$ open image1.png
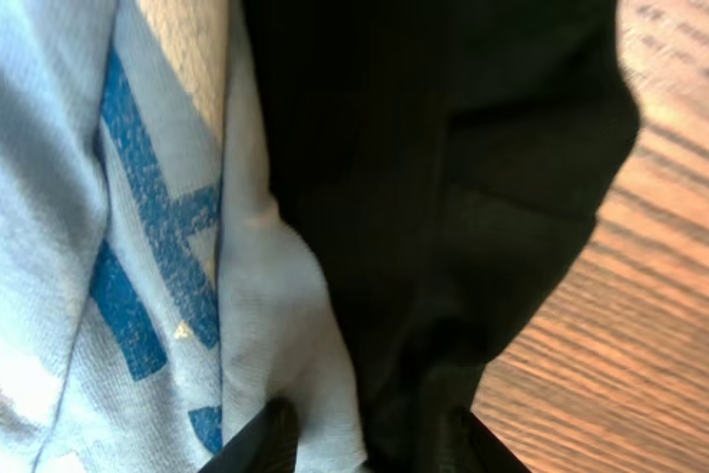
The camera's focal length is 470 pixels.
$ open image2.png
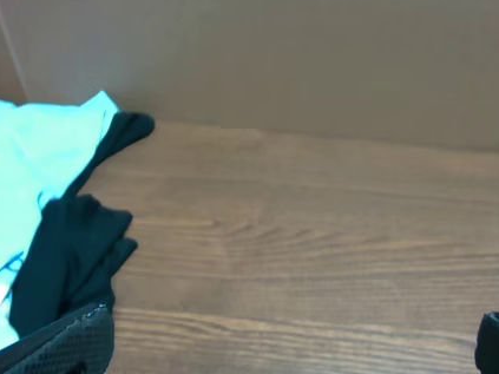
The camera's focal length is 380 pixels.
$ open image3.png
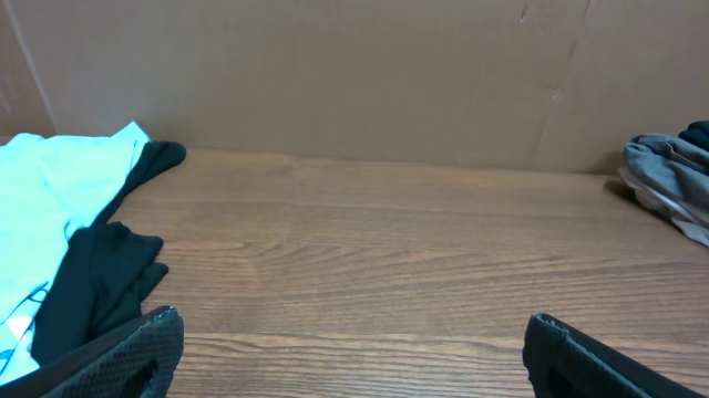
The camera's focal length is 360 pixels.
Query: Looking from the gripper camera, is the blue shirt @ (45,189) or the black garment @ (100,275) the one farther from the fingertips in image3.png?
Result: The blue shirt.
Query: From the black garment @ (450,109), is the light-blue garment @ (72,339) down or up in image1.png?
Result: Down.
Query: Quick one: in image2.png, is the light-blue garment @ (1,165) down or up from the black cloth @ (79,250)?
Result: Up.
